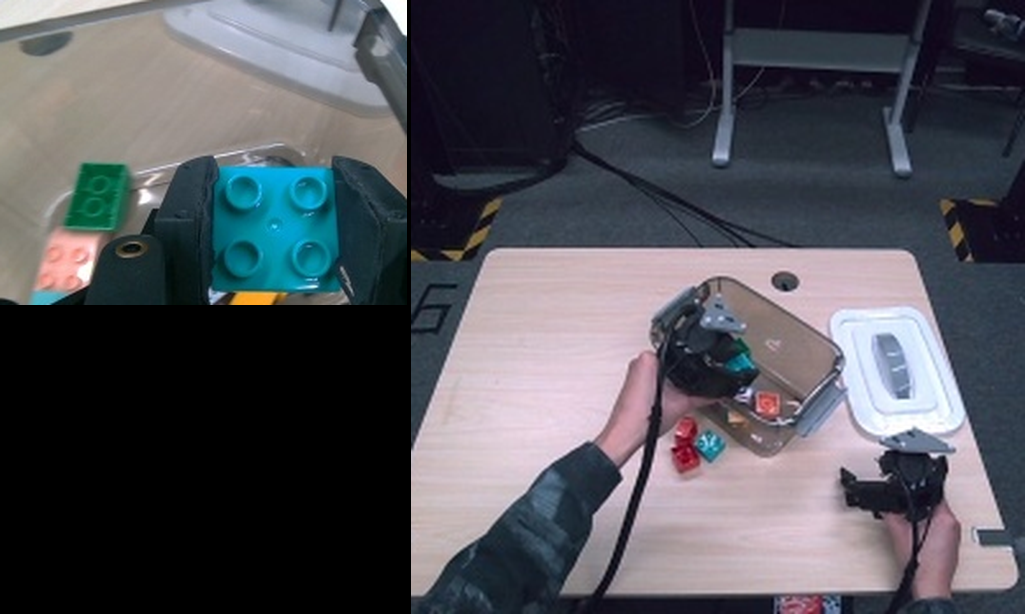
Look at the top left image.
### Report the depth value at the pink brick @ (69, 258).
23.9 centimetres

### dist the teal brick @ (272, 227) to the spot at pixel (395, 4)?
34.2 centimetres

### Depth-wise, the green brick @ (97, 197) or the teal brick @ (272, 227): which comes first?
the teal brick

### I'm wondering how far the green brick @ (97, 197) is from the spot at pixel (374, 267).
21.0 centimetres

### The spot at pixel (30, 171): how much farther than the spot at pixel (234, 174)?
15.5 centimetres

